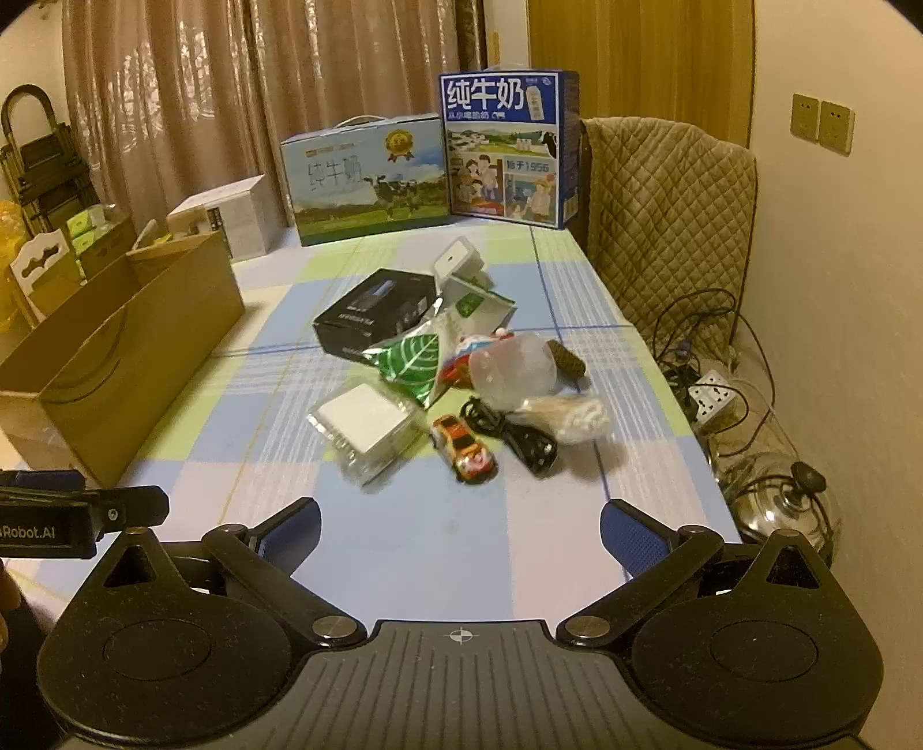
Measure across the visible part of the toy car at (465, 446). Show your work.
Actual span ≈ 3.0 cm
Endpoints: (445, 460), (478, 439)
Apparent span = sqrt((478 - 445)^2 + (460 - 439)^2) = 39 px
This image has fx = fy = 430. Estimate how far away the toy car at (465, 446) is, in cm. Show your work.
Depth = focal length * actual span / apparent span = 430 * 3.0 / 39 = 33.1 cm
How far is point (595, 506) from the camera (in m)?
0.294
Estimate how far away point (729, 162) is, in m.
0.668
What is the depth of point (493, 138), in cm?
63.2
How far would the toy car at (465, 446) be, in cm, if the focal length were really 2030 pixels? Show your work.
Depth = focal length * actual span / apparent span = 2030 * 3.0 / 39 = 156.2 cm
